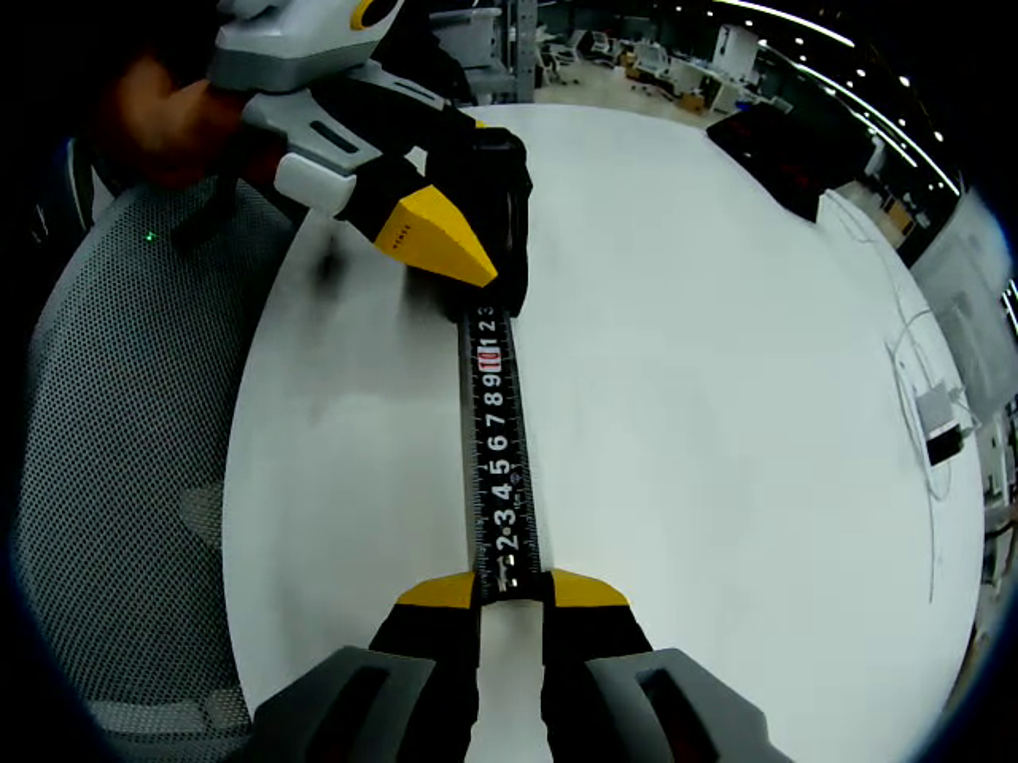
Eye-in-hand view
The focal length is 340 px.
What does the tape measure measure across?
0.9 inches
